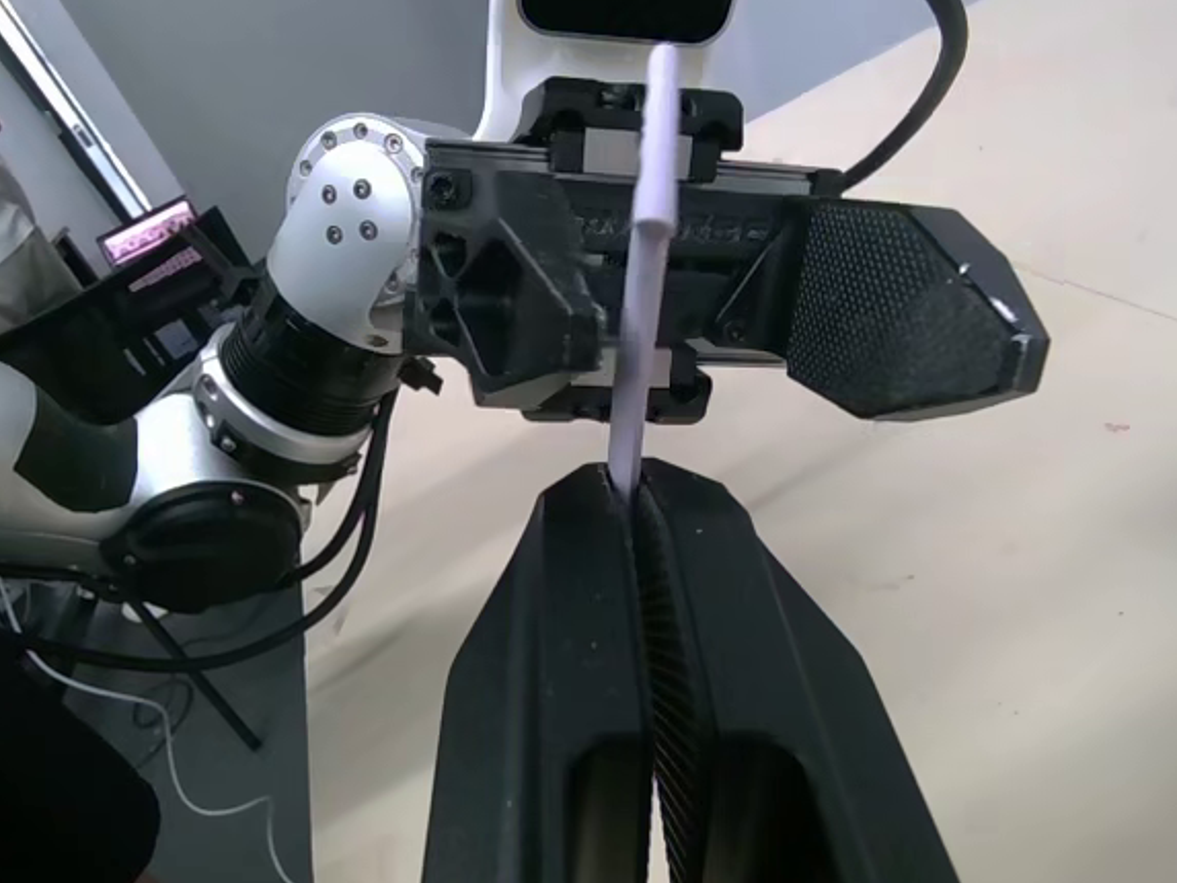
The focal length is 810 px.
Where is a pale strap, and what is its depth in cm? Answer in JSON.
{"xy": [637, 274], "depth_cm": 8.5}
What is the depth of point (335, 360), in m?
0.271
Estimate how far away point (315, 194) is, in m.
0.243
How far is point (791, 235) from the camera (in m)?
0.136
